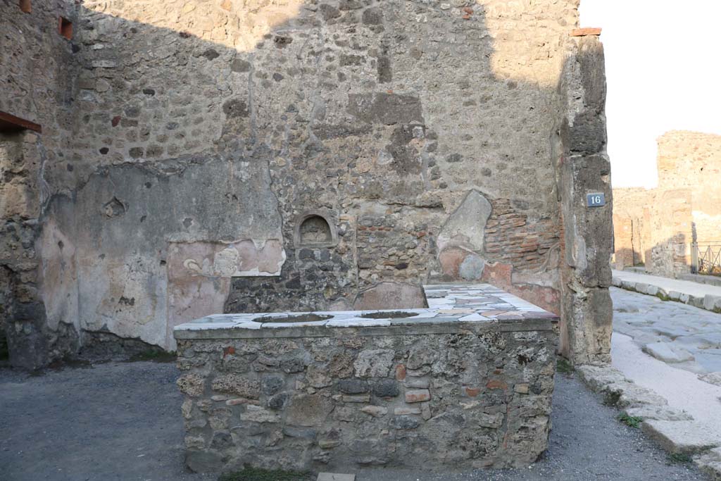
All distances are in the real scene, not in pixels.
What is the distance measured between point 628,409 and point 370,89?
383 centimetres

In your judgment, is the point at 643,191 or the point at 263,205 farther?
the point at 643,191

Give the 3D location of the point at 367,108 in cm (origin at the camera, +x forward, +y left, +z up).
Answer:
(568, -7, 139)

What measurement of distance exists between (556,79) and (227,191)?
142 inches

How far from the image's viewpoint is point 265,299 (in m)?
5.62

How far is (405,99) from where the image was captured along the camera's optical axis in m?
5.68

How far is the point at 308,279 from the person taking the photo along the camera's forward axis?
560cm

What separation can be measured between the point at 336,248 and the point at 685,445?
137 inches

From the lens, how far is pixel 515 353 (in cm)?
294

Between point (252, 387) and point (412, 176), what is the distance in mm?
3270

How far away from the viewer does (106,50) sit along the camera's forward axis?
586 centimetres

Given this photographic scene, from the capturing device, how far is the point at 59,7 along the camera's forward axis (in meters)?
5.63

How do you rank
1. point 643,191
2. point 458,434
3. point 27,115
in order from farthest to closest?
point 643,191 → point 27,115 → point 458,434

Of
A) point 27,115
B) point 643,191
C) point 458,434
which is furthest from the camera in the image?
point 643,191

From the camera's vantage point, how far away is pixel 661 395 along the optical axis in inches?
162

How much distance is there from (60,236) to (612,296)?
10.9 metres

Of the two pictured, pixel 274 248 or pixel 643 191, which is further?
pixel 643 191

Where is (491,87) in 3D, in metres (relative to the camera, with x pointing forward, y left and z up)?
(5.65, -1.38, 1.61)

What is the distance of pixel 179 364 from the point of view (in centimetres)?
299

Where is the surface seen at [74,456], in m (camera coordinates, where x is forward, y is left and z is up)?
(3.34, 1.78, -1.34)

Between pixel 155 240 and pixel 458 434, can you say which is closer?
pixel 458 434

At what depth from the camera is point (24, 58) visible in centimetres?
511

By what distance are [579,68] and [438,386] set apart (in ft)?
12.0
